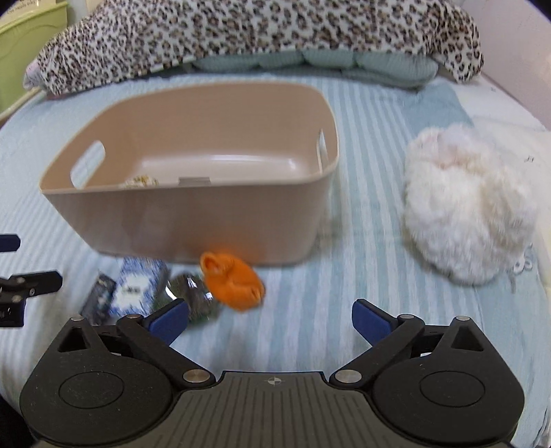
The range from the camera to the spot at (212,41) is 48.9 cm.
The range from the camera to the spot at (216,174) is 33.8 cm.
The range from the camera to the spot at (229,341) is 21.4 cm.
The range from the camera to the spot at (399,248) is 26.8 cm.
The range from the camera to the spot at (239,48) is 50.7 cm.
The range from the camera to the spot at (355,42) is 45.8 cm.
